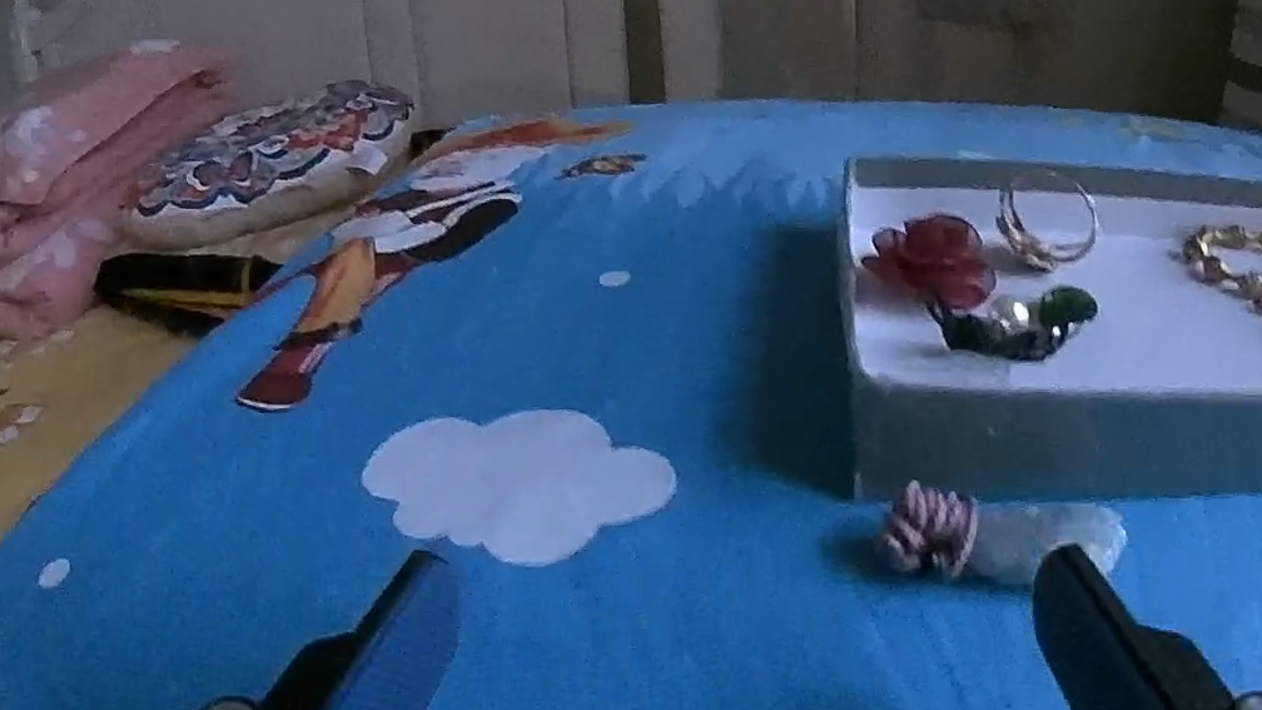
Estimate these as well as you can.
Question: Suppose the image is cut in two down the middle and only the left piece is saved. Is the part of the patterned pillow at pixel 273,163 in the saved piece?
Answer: yes

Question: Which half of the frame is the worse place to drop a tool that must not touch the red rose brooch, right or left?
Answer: right

